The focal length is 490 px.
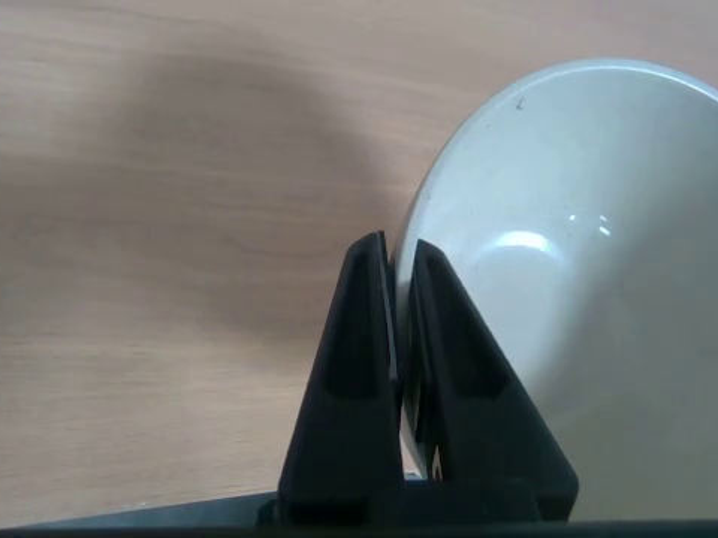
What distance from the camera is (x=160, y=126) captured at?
213mm

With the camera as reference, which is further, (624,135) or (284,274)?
(284,274)

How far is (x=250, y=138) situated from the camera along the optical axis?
0.23 meters

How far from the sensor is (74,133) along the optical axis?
0.20 meters

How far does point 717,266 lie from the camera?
159 mm

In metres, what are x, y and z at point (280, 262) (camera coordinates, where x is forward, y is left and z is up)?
(0.212, 0.034, 0.003)

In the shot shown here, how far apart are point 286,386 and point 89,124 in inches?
5.32

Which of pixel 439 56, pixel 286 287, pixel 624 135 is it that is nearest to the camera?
pixel 624 135

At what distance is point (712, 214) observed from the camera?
0.15 m

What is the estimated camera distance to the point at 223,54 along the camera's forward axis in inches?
9.41

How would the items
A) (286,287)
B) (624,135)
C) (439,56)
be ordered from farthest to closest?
(439,56) → (286,287) → (624,135)

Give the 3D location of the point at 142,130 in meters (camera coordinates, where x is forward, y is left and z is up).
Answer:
(0.209, 0.093, 0.060)

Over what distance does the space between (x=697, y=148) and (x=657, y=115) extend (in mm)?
18

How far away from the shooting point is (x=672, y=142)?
0.478ft

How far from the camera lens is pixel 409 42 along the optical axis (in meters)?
0.29

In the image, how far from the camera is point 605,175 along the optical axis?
156mm

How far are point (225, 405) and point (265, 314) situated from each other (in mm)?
39

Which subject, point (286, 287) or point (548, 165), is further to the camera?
point (286, 287)

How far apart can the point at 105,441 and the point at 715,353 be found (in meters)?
0.21

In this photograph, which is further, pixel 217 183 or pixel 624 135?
pixel 217 183

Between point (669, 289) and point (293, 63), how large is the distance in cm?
20.2

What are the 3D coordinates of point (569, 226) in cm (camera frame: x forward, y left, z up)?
(16.8, -7.3, 1.5)

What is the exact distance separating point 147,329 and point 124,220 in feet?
0.15
